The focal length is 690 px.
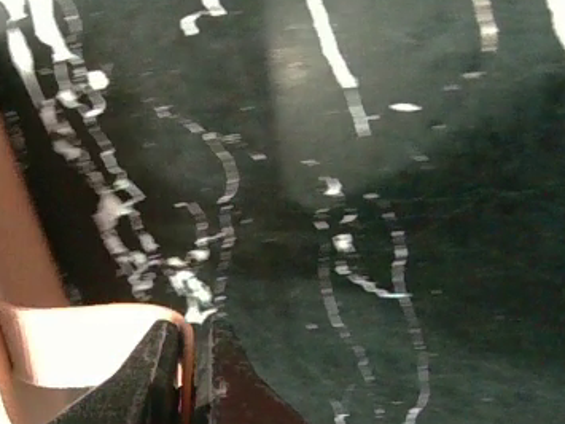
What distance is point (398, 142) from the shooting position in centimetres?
13.8

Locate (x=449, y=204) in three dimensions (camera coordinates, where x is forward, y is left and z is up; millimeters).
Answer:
(139, -32, 1)

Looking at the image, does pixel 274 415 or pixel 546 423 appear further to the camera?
pixel 546 423

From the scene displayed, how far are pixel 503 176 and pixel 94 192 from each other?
11.3 centimetres

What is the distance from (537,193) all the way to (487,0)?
1.39 inches

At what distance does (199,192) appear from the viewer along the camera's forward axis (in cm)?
17.2

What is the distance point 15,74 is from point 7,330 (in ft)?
0.235

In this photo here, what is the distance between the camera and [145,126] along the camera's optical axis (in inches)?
6.72

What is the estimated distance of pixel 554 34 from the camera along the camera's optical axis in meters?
0.115

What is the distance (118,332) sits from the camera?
171 millimetres

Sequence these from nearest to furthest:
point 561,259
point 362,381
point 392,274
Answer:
point 561,259 → point 392,274 → point 362,381

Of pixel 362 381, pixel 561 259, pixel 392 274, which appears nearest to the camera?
pixel 561 259

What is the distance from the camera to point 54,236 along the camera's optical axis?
8.44 inches

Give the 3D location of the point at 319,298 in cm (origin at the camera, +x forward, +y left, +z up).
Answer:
(16.9, -0.9, -2.1)

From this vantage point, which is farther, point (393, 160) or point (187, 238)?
point (187, 238)

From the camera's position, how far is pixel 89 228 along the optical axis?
203mm

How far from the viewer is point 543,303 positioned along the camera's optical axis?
13.8 cm

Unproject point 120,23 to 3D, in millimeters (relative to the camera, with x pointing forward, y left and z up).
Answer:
(159, 38, 43)

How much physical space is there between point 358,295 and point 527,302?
0.123 ft

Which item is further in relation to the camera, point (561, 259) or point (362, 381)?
point (362, 381)

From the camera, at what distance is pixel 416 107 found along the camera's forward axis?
0.132 meters

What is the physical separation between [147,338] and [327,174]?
5.2 cm
